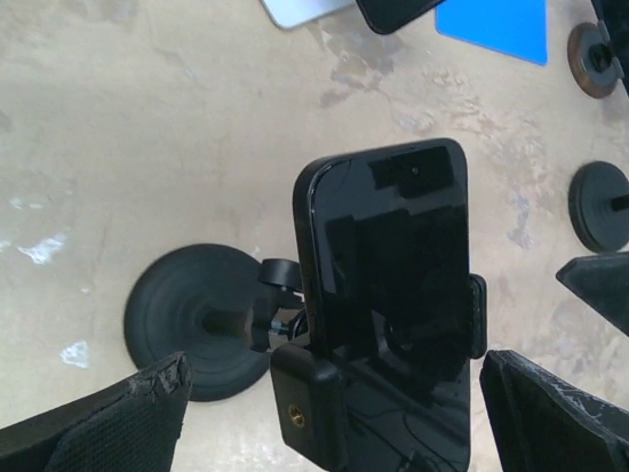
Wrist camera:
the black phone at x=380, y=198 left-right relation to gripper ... right
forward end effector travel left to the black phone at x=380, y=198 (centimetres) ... 3.3
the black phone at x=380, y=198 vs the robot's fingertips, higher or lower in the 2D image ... higher
